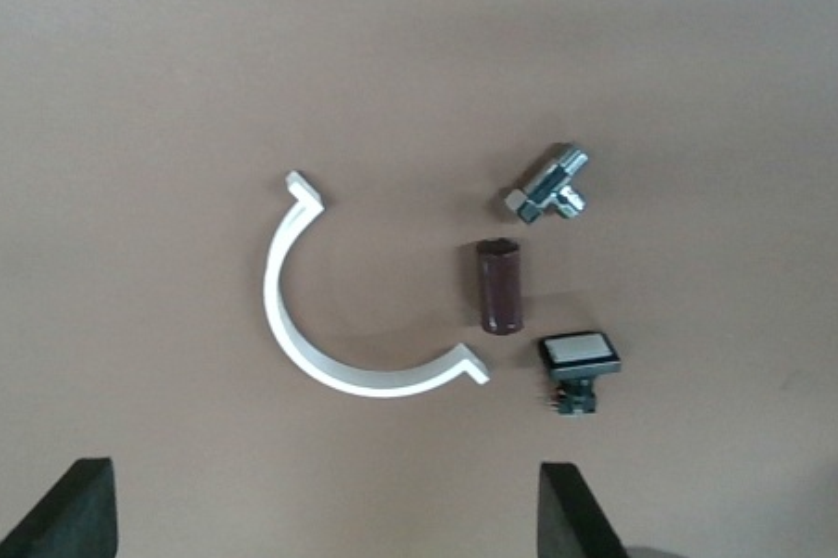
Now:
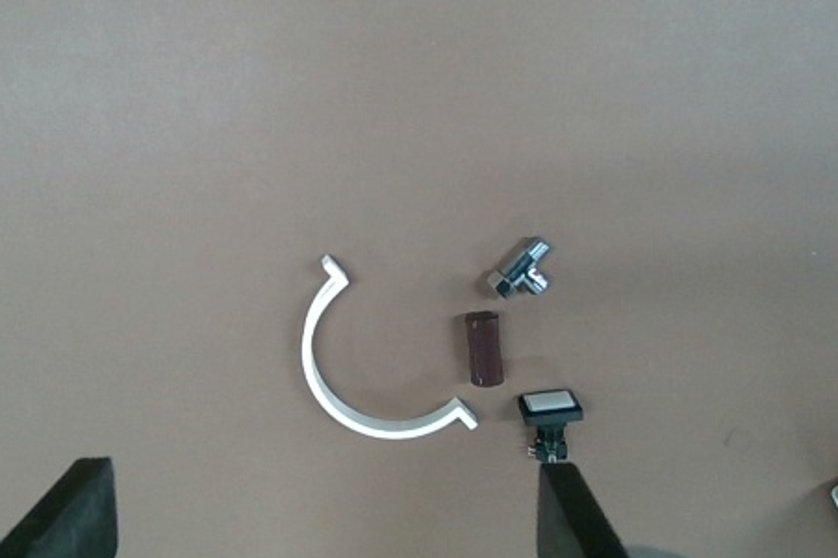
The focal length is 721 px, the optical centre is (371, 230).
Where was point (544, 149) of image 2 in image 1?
[586, 23]
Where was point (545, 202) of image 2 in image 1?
[585, 97]
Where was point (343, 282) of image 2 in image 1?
[317, 207]
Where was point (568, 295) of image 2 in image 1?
[606, 217]
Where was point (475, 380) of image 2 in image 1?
[486, 325]
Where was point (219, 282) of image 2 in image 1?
[153, 208]
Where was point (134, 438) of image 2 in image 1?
[61, 400]
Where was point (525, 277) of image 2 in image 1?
[556, 197]
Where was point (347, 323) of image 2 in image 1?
[324, 256]
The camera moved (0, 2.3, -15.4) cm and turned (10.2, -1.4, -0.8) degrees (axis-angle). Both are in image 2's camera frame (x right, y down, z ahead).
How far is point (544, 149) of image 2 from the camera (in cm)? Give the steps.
In image 1: (586, 23)
Lens distortion: small
Without the rotation = (586, 23) rotated by (-10.2, 1.4, 0.8) degrees = (600, 159)
Disparity in x = 600 - 544 = 56 px
Pixels from centre = 600 - 371 = 229 px
Depth = (focal length * move right - pixels from centre * move ahead) / disparity = (721 * 0 - 229 * (-15.4)) / 56 = (0 - (-3526.6)) / 56 = 3526.6 / 56 = 63.0 cm
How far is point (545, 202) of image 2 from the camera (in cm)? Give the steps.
In image 1: (585, 97)
Lens distortion: small
Without the rotation = (585, 97) rotated by (-10.2, 1.4, 0.8) degrees = (602, 229)
Disparity in x = 602 - 545 = 57 px
Pixels from centre = 602 - 371 = 231 px
Depth = (focal length * move right - pixels from centre * move ahead) / disparity = (721 * 0 - 231 * (-15.4)) / 57 = (0 - (-3557.4)) / 57 = 3557.4 / 57 = 62.4 cm
